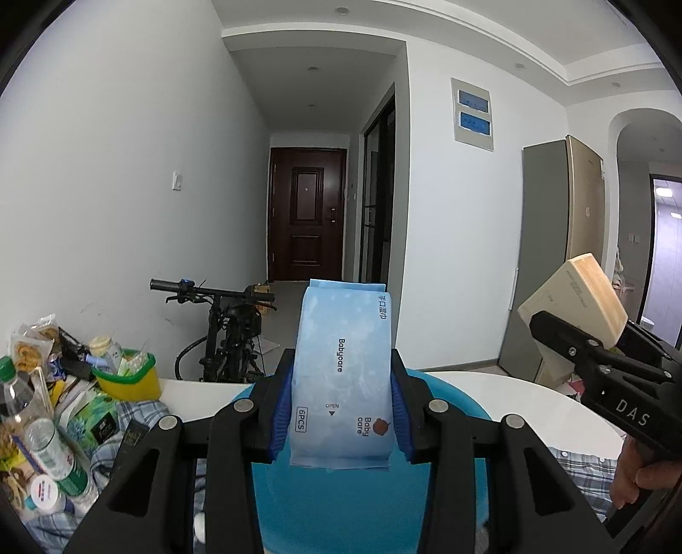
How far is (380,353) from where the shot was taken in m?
0.107

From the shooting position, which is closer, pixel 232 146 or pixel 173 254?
pixel 173 254

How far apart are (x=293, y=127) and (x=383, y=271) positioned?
272.7 cm

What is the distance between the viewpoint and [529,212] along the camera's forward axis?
147.4 cm

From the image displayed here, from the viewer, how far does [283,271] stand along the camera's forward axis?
423.8cm

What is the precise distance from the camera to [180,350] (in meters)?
1.164

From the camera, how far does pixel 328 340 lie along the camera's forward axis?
0.358ft

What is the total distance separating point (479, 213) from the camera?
1.523m

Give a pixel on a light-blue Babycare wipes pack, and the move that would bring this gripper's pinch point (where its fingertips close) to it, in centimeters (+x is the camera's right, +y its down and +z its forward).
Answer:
[344, 375], offset (0.2, 0.1, -2.9)

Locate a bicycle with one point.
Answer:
(225, 333)

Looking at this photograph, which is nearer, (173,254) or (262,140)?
(173,254)

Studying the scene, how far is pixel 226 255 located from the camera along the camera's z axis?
6.643ft

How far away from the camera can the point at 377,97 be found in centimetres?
202.6

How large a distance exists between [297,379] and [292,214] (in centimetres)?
415.7

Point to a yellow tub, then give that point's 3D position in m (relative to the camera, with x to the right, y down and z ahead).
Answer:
(128, 380), at (-0.361, 0.158, 0.316)

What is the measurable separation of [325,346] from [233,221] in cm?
236.1

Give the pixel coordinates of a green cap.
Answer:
(6,368)

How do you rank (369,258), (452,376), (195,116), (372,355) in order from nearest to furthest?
1. (372,355)
2. (452,376)
3. (195,116)
4. (369,258)

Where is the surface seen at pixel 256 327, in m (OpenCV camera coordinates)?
(-0.766, 0.359, 2.289)

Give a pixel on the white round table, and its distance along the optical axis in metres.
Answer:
[503, 397], 0.455 metres

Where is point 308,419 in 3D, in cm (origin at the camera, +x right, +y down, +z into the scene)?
(-1.3, 5.2, 9.3)

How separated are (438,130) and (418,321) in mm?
1264
